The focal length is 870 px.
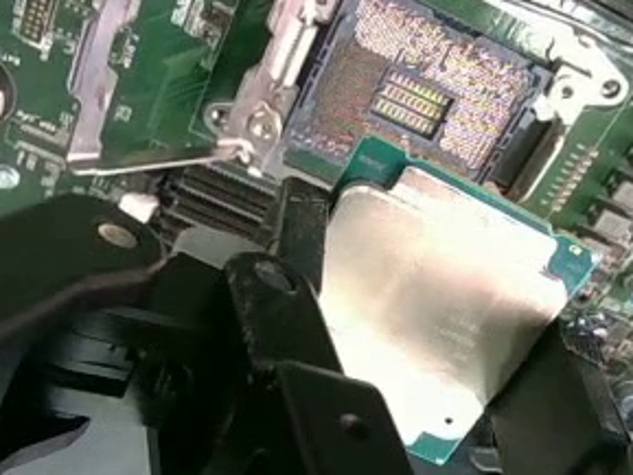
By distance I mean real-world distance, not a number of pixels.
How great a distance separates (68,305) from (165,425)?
2.4 cm

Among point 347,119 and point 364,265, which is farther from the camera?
point 347,119

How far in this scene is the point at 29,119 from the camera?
260 millimetres

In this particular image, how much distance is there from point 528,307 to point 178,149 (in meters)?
0.142

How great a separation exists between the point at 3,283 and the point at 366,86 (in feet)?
0.549

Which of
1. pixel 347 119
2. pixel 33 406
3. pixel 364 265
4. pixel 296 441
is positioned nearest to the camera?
pixel 296 441

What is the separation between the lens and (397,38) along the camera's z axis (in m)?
0.237

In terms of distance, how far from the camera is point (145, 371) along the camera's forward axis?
105 mm

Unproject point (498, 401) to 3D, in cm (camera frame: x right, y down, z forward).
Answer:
(3.3, 3.0, 15.4)

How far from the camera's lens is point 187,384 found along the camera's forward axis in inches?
4.22

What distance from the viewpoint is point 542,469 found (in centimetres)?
13.2

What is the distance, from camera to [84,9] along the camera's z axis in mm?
244

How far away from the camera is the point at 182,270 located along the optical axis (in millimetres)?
115

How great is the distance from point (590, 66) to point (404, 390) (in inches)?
5.02

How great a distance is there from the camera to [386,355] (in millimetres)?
149

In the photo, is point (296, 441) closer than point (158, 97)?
Yes

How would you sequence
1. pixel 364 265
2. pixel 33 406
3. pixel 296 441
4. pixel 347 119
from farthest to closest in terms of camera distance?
pixel 347 119 > pixel 364 265 > pixel 33 406 > pixel 296 441

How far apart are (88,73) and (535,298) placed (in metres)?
0.105

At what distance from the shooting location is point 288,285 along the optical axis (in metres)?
0.114

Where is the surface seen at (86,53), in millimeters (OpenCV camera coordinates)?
(-47, -37, 185)

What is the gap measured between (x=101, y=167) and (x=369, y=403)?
19.0cm

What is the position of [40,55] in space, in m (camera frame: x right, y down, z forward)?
(-0.076, -0.050, 0.251)

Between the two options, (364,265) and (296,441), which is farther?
(364,265)
